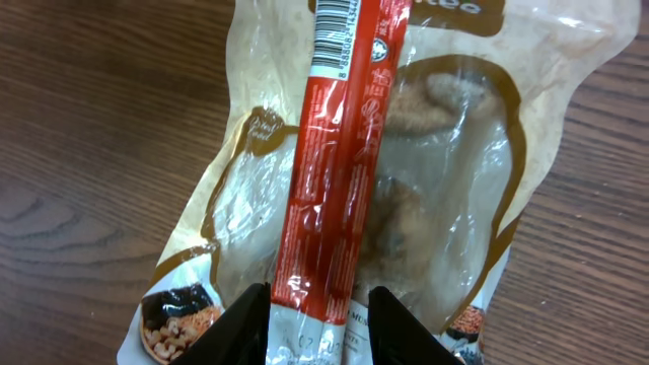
1. Hey, is the red stick packet @ column 340, row 173 more than 2 cm away from the gripper's fingertips if you measure in a straight line?
Yes
2. On the screen, to get to the red stick packet @ column 340, row 173, which vertical direction does the barcode @ column 340, row 37 need to take?
Down
3. Does 2 cm of forward motion undershoot the barcode @ column 340, row 37, in terms of where the gripper's fingertips end up?
Yes
